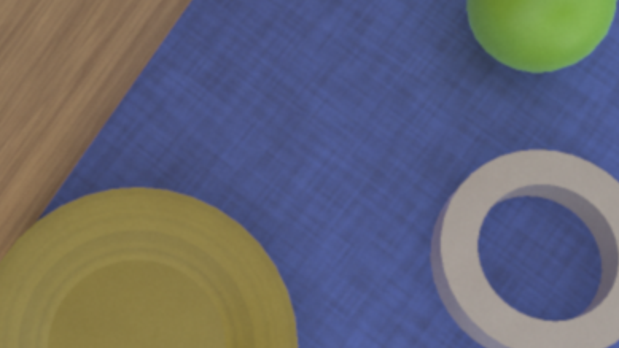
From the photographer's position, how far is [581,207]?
0.637m

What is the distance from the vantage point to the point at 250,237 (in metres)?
0.599

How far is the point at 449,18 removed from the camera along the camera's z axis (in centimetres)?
67.4

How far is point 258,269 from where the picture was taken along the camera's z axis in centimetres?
59.7

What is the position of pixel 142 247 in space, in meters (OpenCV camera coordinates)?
(-0.093, 0.041, 0.603)

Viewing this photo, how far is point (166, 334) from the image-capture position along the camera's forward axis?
59.4 cm

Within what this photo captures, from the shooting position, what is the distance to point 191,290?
0.603 metres

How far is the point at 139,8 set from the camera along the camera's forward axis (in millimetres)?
560

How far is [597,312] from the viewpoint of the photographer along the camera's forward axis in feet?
1.993

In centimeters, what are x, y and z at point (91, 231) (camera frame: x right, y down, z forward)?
(-12.0, 3.2, 59.6)

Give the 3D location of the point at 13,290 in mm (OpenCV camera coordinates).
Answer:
(-160, 63, 578)

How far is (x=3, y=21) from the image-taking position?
15.68 inches
